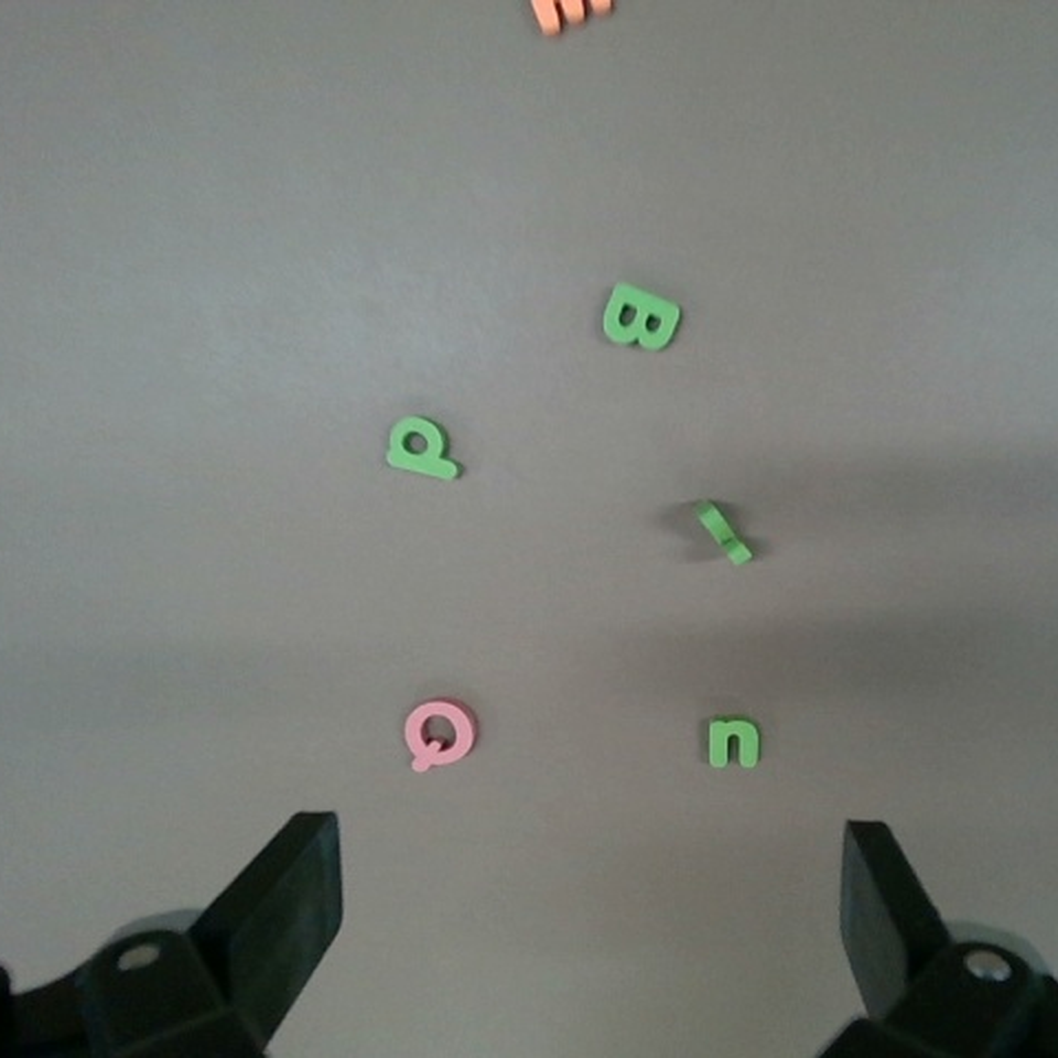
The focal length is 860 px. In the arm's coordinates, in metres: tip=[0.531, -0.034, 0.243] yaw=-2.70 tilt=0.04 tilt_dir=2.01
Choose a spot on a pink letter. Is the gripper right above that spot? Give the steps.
Pink letter: at (441, 732)
Spot straight below the gripper: (624, 604)
Error right in the image ≈ -0.091 m
Error up in the image ≈ -0.061 m
Image right, in the arm's axes = (cos(yaw), sin(yaw)) = (cos(-2.70), sin(-2.70)) = (-0.904, -0.427)
Image up, in the arm's axes = (-sin(yaw), cos(yaw)) = (0.427, -0.904)
Move = error right × image right + error up × image up = -0.091 × (-0.904, -0.427) + (-0.061) × (0.427, -0.904) = (0.056, 0.094) m
Target = tip + move = (0.531, -0.034) + (0.056, 0.094) = (0.587, 0.060) m
Distance to move = √(0.056² + 0.094²) = 0.109 m
Lined up (within 0.02 m)? 0.109 ≥ 0.02, so no
